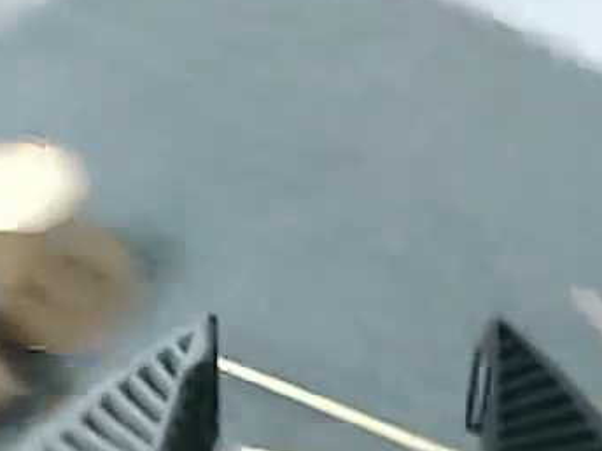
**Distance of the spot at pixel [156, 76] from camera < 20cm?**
no

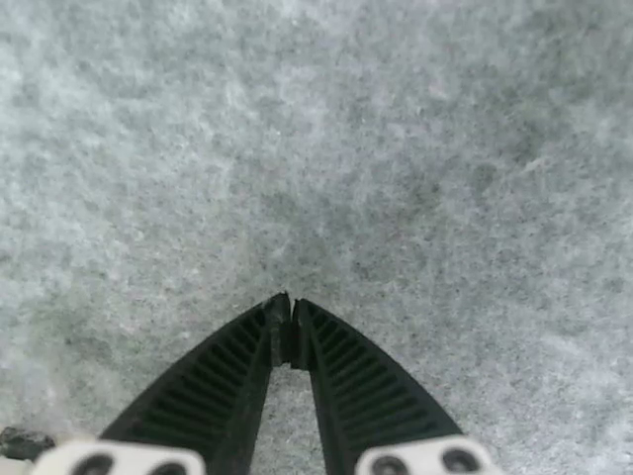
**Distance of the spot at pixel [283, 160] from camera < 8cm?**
no

